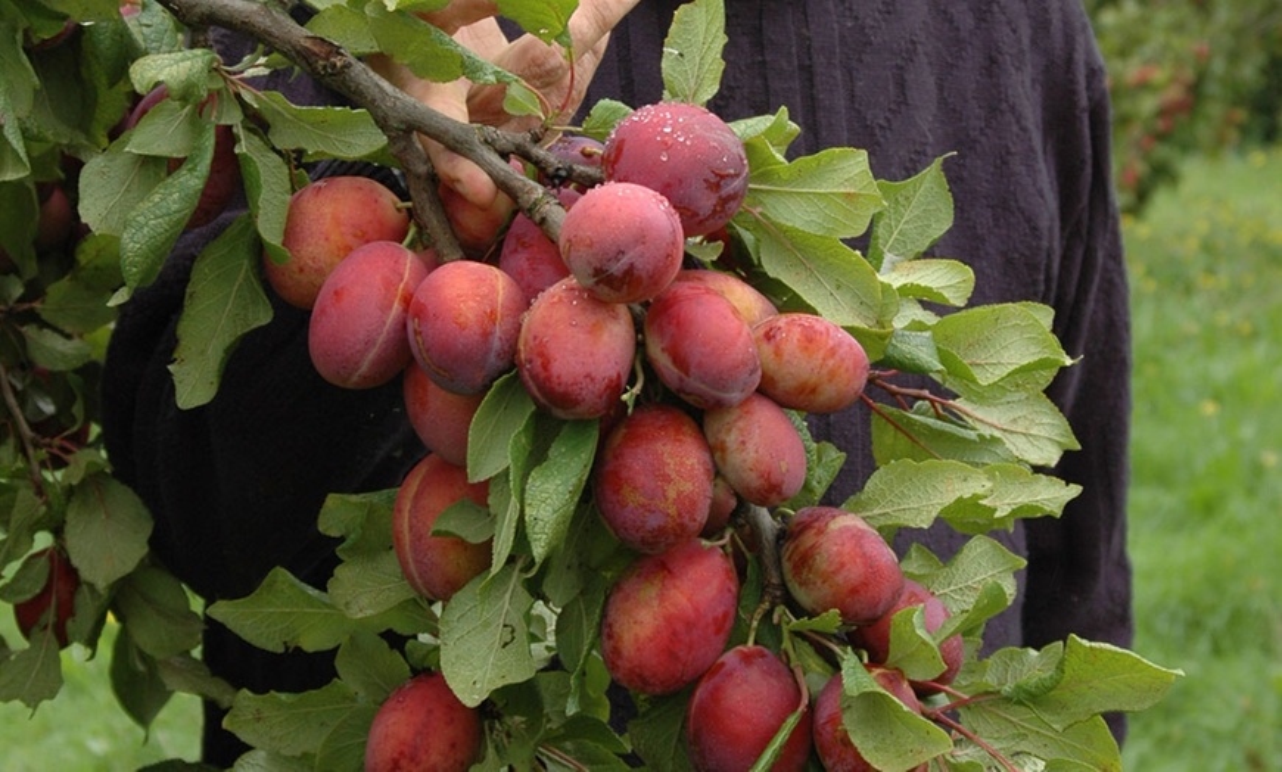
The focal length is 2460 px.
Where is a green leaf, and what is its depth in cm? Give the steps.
Location: (217, 313)
Edge pixels: (184, 408), (248, 218)
Size in pixels = sqrt((248 - 184)**2 + (408 - 218)**2) = 200 px
Actual size ~ 6.2 cm
Depth = focal length * actual size / size in pixels = 2460 * 6.2 / 200 = 76.3 cm
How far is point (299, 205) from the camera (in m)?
0.749
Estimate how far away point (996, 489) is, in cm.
74.2
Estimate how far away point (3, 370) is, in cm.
91.6
